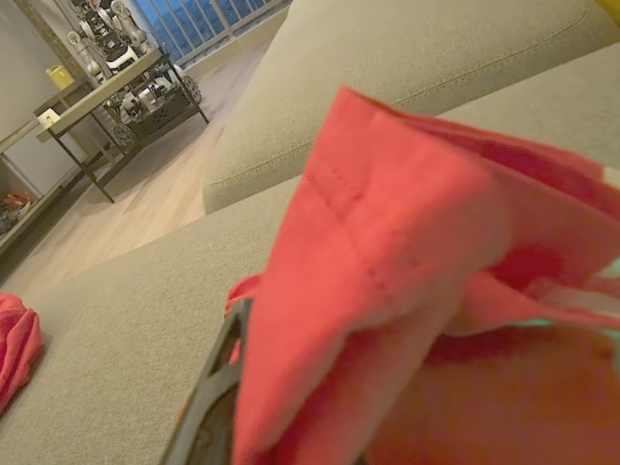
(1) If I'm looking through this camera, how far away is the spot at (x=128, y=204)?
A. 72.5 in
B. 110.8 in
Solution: A.
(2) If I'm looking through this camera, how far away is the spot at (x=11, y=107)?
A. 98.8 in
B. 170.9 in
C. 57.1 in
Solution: A.
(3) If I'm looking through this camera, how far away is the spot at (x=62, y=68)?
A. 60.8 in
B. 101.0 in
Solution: B.
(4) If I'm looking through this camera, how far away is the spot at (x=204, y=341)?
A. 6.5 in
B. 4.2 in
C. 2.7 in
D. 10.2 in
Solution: D.
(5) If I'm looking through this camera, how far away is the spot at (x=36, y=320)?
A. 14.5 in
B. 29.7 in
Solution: A.
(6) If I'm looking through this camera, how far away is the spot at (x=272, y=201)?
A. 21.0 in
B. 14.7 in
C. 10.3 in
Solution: B.
